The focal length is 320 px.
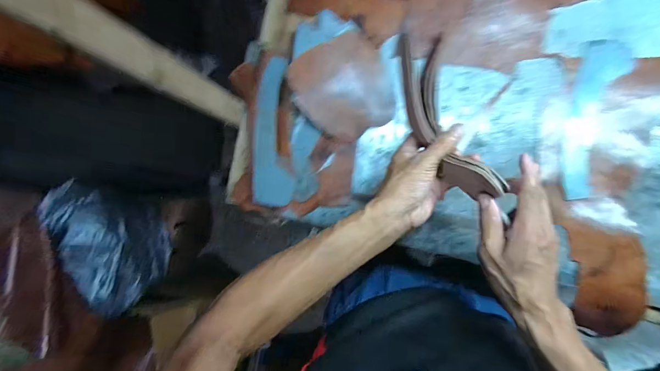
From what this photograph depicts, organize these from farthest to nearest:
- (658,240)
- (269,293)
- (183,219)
(183,219) → (658,240) → (269,293)

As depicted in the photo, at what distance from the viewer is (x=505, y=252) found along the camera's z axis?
0.317 m

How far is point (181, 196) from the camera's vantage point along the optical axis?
124.3 centimetres

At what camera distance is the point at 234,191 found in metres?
0.508

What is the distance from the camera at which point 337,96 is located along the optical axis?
0.488 meters

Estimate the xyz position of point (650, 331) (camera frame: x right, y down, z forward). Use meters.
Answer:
(0.881, 0.402, 0.872)

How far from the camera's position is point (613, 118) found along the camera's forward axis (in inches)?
17.21

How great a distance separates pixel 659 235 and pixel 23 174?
137.0 cm

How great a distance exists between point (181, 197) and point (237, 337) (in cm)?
106.2

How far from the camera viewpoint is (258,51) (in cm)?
51.7

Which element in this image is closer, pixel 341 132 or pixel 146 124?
pixel 341 132

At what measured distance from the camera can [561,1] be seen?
0.465m

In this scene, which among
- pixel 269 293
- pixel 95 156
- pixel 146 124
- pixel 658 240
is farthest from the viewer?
pixel 146 124

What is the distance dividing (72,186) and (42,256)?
232 millimetres

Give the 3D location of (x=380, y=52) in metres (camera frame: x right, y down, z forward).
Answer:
(0.078, -0.205, 0.490)

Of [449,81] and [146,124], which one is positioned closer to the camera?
[449,81]

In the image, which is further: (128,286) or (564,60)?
(128,286)

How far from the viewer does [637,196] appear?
440mm

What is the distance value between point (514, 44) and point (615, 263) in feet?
1.087

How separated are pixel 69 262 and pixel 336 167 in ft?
2.758

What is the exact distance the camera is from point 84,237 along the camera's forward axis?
2.830 feet

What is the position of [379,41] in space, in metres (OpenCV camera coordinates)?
(0.077, -0.222, 0.489)

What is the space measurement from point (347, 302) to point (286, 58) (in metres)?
0.391
